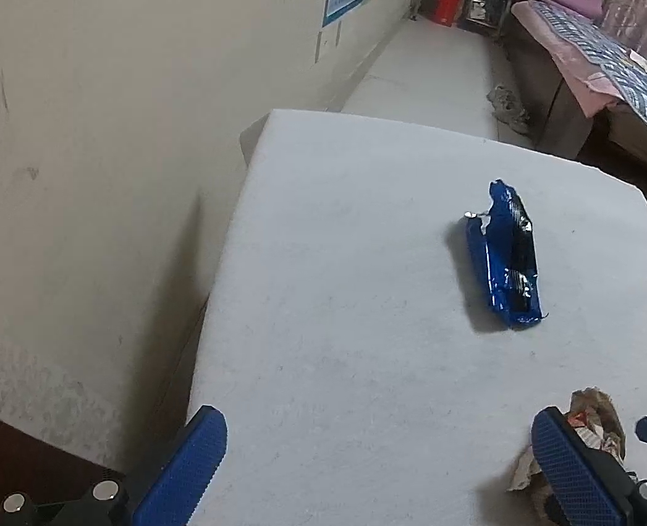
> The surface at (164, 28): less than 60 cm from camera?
Yes.
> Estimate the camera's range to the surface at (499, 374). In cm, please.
24 cm.
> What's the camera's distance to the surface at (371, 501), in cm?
19 cm.
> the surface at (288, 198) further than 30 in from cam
No.
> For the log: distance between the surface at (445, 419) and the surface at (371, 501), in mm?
73 mm.
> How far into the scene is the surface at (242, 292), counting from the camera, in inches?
11 in.
